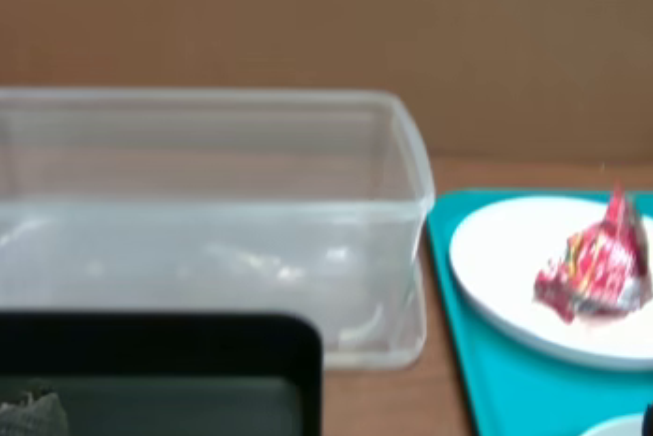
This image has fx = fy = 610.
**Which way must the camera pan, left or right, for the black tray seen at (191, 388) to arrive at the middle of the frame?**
left

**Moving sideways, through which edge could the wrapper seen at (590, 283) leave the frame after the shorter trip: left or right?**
right

